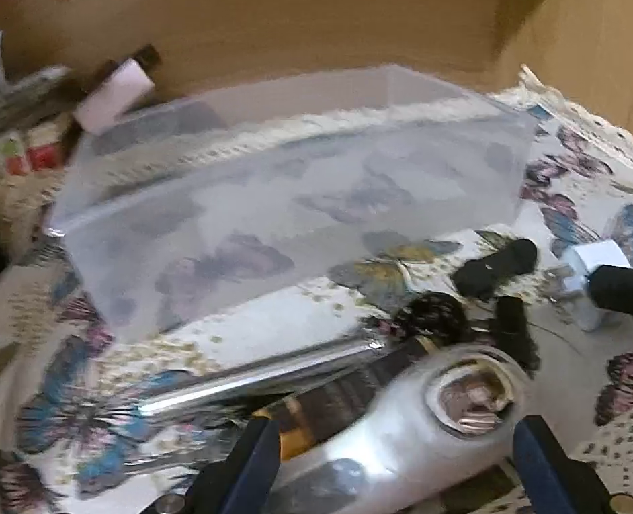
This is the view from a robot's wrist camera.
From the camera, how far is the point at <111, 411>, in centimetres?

15.9

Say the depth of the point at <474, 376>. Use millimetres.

121

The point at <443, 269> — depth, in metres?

0.213

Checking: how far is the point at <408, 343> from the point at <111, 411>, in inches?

5.3

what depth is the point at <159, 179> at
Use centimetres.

34.4

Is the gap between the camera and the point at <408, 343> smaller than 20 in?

Yes.

